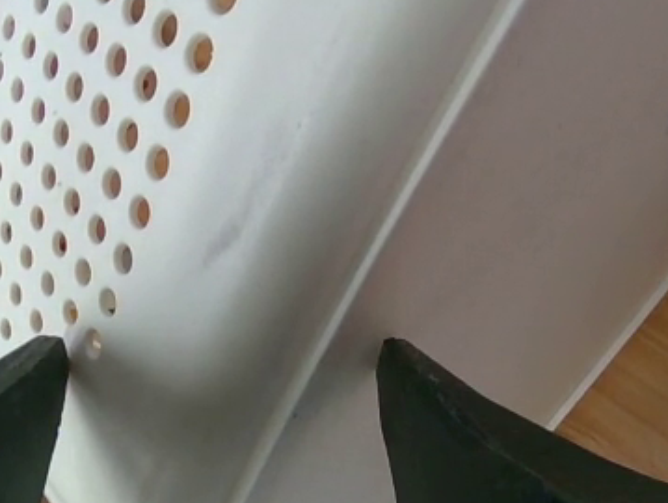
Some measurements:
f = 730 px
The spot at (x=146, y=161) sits 5.0 in from the camera.
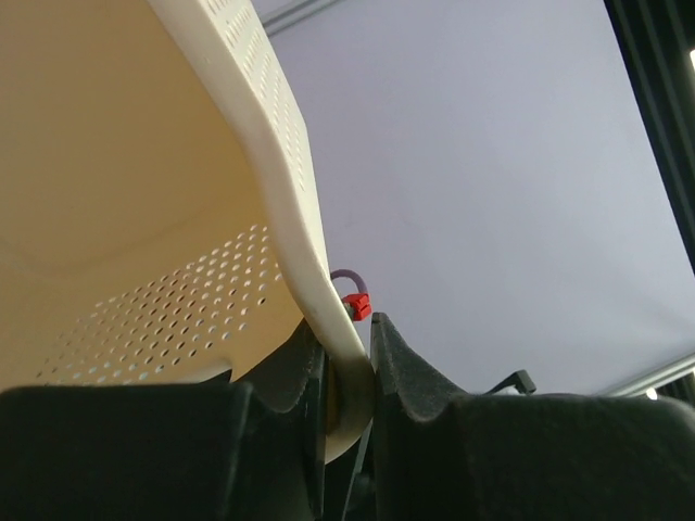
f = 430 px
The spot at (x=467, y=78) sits 32.8 in from the camera.
